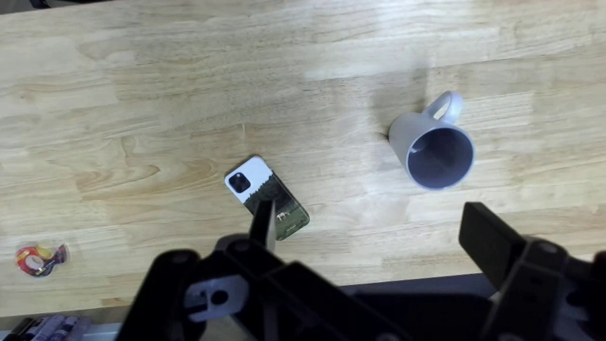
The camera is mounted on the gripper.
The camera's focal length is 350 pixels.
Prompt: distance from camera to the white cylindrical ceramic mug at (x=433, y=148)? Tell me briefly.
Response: Roughly 20.8 in from the viewpoint.

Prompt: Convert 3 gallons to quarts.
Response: 3 gallons is 12 quarts.

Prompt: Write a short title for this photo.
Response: Tabletop Seen Past a Gripper

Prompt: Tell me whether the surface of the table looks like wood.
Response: Yes, the table has a light wood grain.

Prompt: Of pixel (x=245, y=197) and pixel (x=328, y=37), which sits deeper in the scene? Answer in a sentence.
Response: That would be pixel (x=245, y=197).

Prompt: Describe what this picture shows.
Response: A light wooden table seen from above holds a pale mug, a phone in a patterned case and a small colorful wrapped item, with black gripper parts in the foreground.

